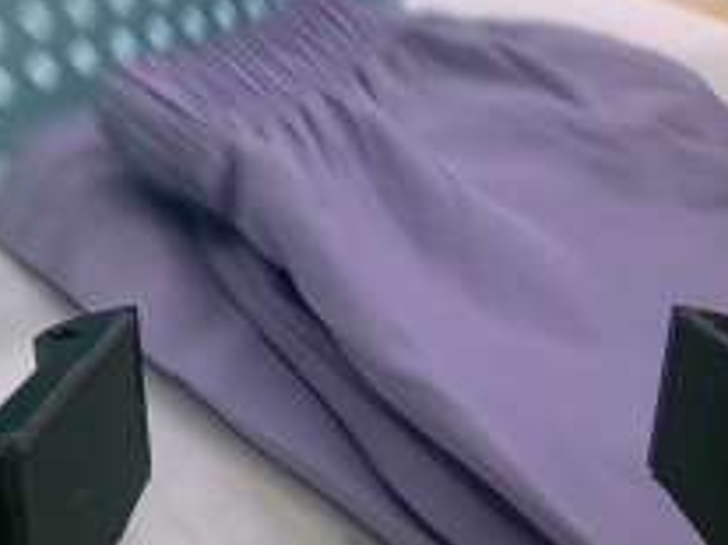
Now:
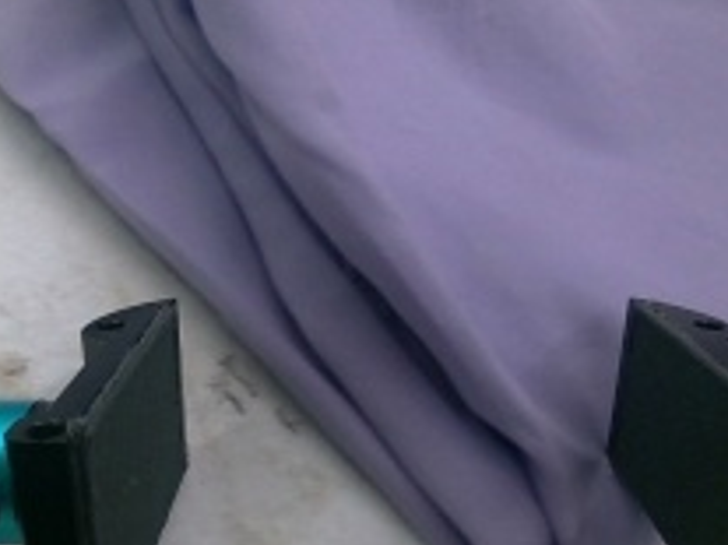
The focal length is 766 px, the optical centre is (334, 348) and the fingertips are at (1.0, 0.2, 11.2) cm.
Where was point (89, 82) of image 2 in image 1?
[215, 351]
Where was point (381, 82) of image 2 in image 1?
[432, 324]
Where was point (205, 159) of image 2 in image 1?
[313, 396]
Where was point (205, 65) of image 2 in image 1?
[302, 326]
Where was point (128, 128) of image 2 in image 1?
[250, 380]
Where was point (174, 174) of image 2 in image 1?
[294, 410]
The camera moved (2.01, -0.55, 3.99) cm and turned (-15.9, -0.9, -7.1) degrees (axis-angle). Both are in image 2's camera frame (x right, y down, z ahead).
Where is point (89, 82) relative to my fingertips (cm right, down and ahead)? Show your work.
In image 1: (215, 351)
Lens distortion: small
Corrected for the turn = (215, 351) rotated by (15.9, 0.9, 7.1) degrees = (237, 119)
Disparity in x = 237 − 89 = 148 px
Pixels from centre = 237 − 334 = -97 px
Depth = (focal length × move right − pixels from centre × move ahead) / disparity = (766 × 2.01 − (-97) × 3.99) / 148 = (1539.66 − (-387.03)) / 148 = 1926.69 / 148 = 13.0 cm
Right of the camera = (x − centre x) × depth / focal length = (89 − 334) × 13.0 / 766 = -4.2 cm
Down from the camera = (y − centre y) × depth / focal length = (82 − 348) × 13.0 / 766 = -4.5 cm
Offset = (right, down, depth) − fingertips = (-4.2, -4.5, 13.0) − (1.0, 0.2, 11.2) = (-5.2, -4.7, 1.8) cm
Between the fingers? no
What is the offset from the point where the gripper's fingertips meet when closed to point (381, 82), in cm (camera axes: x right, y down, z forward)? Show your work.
In image 1: (432, 324)
Lens distortion: small
Corrected for the turn = (432, 324) rotated by (15.9, 0.9, 7.1) degrees = (465, 118)
Disparity in x = 465 − 381 = 84 px
Pixels from centre = 465 − 334 = 131 px
Depth = (focal length × move right − pixels from centre × move ahead) / disparity = (766 × 2.01 − 131 × 3.99) / 84 = (1539.66 − 522.69) / 84 = 1016.97 / 84 = 12.1 cm
Right of the camera = (x − centre x) × depth / focal length = (381 − 334) × 12.1 / 766 = 0.7 cm
Down from the camera = (y − centre y) × depth / focal length = (82 − 348) × 12.1 / 766 = -4.2 cm
Offset = (right, down, depth) − fingertips = (0.7, -4.2, 12.1) − (1.0, 0.2, 11.2) = (-0.3, -4.4, 0.9) cm
Between the fingers? no
